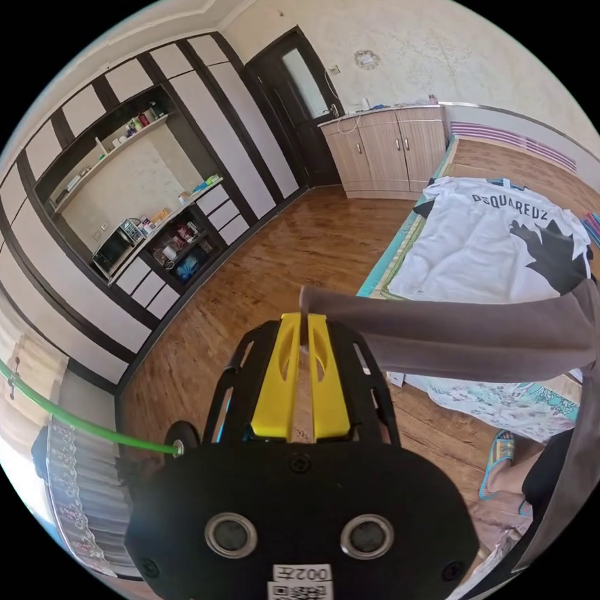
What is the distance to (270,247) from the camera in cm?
204.8

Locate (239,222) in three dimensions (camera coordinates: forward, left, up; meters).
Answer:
(2.307, 0.779, 1.012)

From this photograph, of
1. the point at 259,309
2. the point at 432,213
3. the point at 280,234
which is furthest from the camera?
the point at 280,234

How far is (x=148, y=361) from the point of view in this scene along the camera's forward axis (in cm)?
180.1

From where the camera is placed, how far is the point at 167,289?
193.5cm

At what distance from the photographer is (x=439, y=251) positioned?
378 millimetres

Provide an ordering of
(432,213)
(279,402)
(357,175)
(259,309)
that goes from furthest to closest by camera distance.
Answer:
1. (357,175)
2. (259,309)
3. (432,213)
4. (279,402)

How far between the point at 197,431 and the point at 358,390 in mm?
1455

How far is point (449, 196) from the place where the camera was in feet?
1.61

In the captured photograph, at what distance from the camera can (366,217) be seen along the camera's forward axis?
1719 millimetres

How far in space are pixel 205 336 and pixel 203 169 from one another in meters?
2.08

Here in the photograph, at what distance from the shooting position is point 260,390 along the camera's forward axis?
0.07 meters

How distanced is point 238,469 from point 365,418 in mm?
47

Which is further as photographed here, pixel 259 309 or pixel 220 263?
pixel 220 263

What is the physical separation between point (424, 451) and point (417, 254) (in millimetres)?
764

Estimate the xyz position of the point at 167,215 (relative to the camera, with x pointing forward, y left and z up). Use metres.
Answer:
(1.832, 1.554, 1.008)

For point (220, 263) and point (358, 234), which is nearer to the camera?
point (358, 234)

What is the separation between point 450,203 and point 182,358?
2.11 meters

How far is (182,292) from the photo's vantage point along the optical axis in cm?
208.2

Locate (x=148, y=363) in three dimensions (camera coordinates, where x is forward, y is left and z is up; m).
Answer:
(1.773, 1.806, -0.711)

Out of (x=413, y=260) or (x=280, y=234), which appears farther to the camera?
(x=280, y=234)

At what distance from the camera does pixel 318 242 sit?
5.743ft

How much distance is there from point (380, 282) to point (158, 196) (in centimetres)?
272.0
